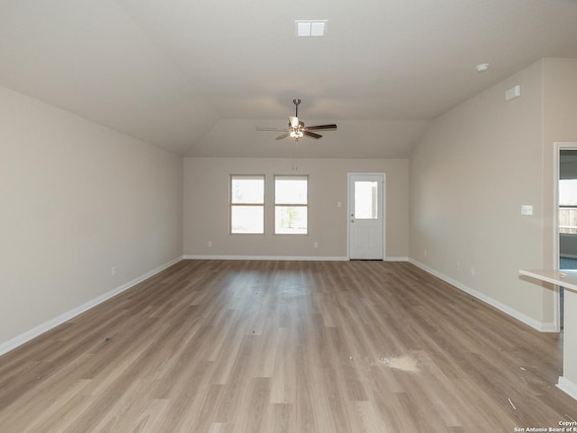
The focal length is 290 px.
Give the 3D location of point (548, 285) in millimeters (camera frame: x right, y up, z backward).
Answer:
(2754, -735, -3177)

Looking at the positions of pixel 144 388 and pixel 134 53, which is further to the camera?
pixel 134 53

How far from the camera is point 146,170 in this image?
5161mm

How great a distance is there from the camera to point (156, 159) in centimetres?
558

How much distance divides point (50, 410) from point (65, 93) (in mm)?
2939

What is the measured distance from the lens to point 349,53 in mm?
3088

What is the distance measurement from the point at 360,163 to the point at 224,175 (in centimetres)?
336

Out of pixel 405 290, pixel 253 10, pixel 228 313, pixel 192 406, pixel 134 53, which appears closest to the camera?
pixel 192 406

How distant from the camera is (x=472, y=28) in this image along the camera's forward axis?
2.70 metres

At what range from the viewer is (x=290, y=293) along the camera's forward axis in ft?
14.4

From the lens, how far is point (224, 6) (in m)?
2.33

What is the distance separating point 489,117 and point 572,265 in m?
5.12

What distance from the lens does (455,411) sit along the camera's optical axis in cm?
192

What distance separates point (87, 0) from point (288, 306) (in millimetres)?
3655

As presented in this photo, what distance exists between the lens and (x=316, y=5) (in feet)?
7.71

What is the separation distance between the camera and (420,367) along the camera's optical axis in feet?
7.93

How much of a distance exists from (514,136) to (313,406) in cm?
378

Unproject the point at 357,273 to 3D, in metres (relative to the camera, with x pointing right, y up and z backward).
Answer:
(1.37, -1.15, -5.84)

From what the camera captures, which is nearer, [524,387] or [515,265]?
[524,387]

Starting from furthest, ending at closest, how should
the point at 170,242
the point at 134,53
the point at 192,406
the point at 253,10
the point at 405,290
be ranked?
the point at 170,242 > the point at 405,290 > the point at 134,53 > the point at 253,10 > the point at 192,406

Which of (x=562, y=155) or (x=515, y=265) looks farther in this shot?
(x=562, y=155)

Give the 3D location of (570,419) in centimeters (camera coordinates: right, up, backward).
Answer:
(175, -126, -186)

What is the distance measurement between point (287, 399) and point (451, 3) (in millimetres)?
3268
